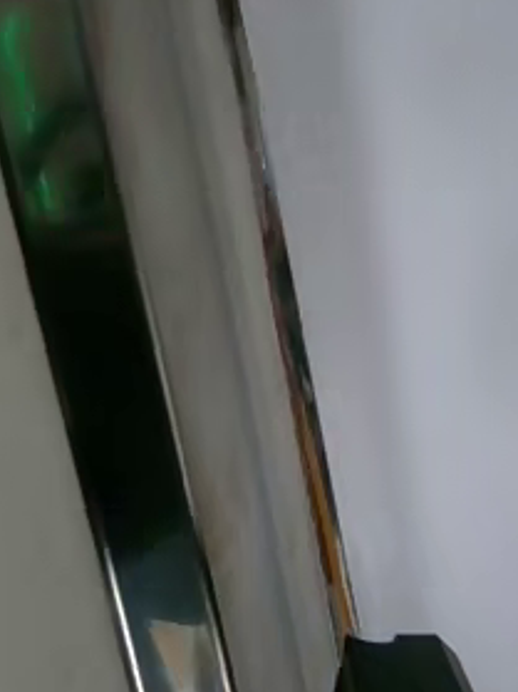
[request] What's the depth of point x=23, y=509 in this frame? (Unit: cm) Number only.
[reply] 13.5
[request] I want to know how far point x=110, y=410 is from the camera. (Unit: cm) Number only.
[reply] 9.3
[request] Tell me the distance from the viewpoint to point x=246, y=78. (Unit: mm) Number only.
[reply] 109
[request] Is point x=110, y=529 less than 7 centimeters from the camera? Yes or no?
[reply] No.
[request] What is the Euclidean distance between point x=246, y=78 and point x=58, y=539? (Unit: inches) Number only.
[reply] 2.7
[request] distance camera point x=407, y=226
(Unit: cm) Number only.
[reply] 11.8
